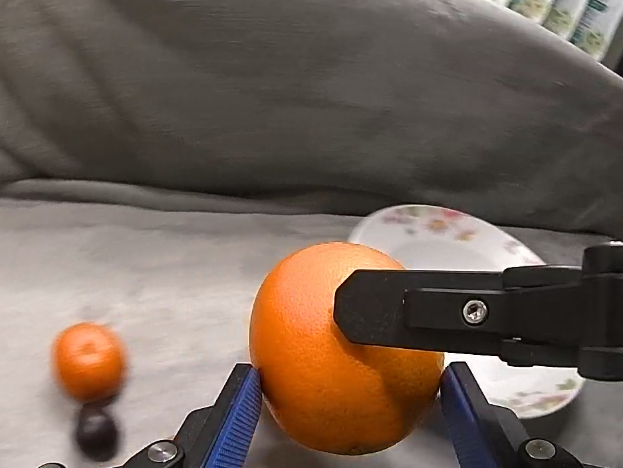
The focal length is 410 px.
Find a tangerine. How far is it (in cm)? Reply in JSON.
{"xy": [339, 395], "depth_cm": 10.5}
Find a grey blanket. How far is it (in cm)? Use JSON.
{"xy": [276, 61], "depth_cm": 22.0}
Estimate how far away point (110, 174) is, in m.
0.25
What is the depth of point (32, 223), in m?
0.22
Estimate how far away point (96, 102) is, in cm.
20.3
